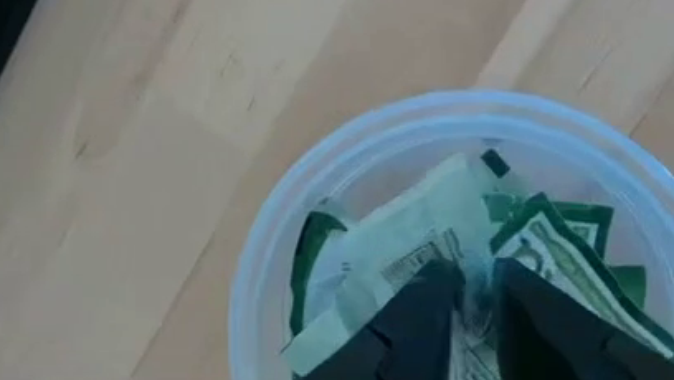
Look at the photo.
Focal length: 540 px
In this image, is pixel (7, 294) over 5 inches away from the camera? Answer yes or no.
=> Yes
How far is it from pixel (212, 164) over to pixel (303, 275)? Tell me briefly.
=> Between pixel (212, 164) and pixel (303, 275), the distance is 6.6 centimeters.
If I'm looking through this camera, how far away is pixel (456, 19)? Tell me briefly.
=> Relative to the camera, pixel (456, 19) sits at a depth of 15.6 centimeters.
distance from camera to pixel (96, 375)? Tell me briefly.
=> The depth of pixel (96, 375) is 19.5 centimeters.
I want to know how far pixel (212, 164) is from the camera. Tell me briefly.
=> The camera sees pixel (212, 164) at a depth of 18.1 centimeters.
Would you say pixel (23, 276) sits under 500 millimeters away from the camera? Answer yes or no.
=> Yes
